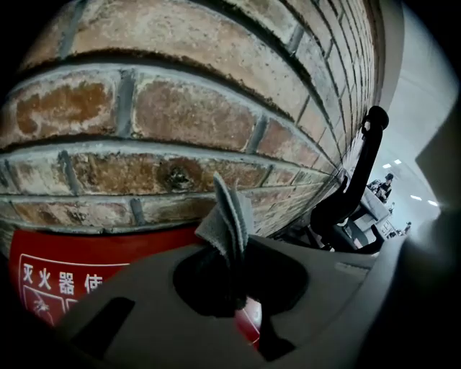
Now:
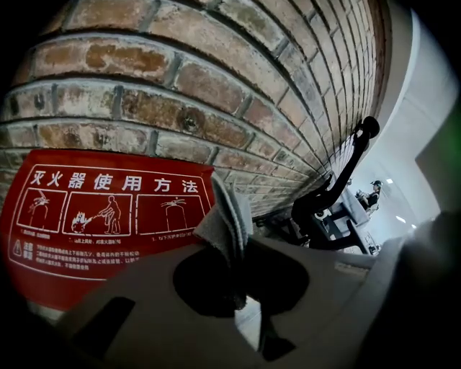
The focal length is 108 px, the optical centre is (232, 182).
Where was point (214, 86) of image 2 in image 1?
[204, 116]
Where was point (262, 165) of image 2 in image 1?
[280, 193]
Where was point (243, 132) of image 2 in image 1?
[257, 169]
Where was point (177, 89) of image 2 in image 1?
[142, 136]
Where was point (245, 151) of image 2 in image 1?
[261, 187]
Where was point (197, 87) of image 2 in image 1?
[175, 123]
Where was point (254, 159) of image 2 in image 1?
[271, 191]
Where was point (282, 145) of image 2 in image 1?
[301, 167]
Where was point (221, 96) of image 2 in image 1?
[220, 130]
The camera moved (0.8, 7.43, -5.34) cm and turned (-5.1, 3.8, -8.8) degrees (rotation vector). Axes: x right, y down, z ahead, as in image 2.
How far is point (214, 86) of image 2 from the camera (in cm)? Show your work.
Match in image 1: (204, 116)
Lens distortion: too large to triangulate
Estimated depth ≈ 12.6 cm
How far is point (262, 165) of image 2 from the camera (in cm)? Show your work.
Match in image 1: (280, 193)
Lens distortion: small
With the camera's turn undone = (280, 193) rotated by (5.1, -3.8, 8.8) degrees = (270, 190)
Shift in y = 190 - 165 = 25 px
Pixels from centre = 190 - 182 = 8 px
Depth = (focal length × move down - pixels from centre × move ahead) / shift = (108 × 7.43 - 8 × (-5.34)) / 25 = (802.44 - (-42.72)) / 25 = 845.16 / 25 = 33.8 cm
